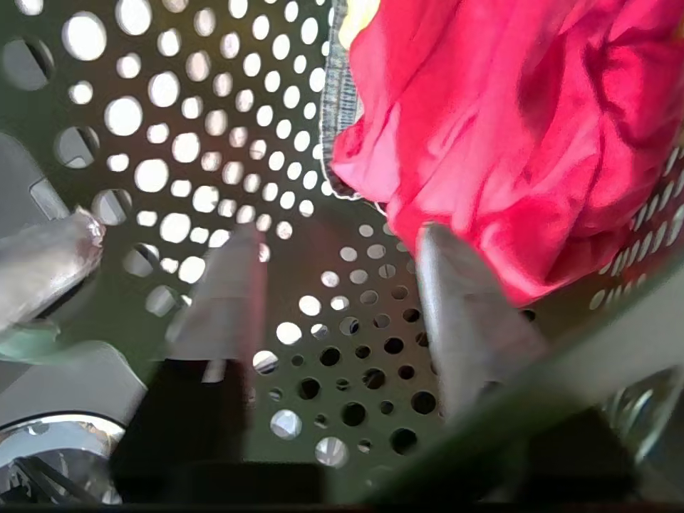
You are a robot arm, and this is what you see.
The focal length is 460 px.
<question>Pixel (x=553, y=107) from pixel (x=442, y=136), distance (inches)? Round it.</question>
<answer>2 in.</answer>
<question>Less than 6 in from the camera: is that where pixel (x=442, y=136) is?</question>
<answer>No.</answer>
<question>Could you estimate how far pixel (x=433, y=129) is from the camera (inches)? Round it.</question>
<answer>8 in.</answer>
